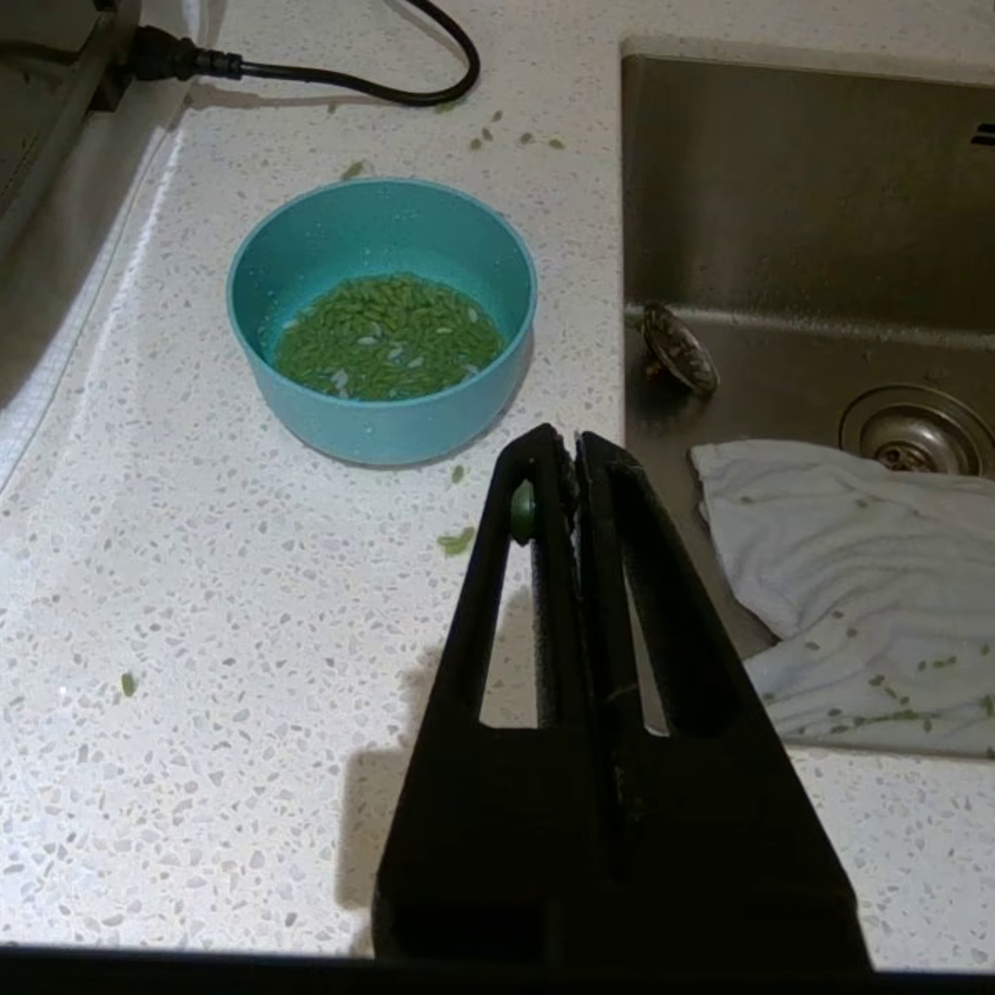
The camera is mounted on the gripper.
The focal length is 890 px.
**Question:** To grasp the bowl, what opening width is needed (mm)?
**Answer:** approx. 104 millimeters

**Question:** which one is more distant the bowl or the white towel
**Answer:** the white towel

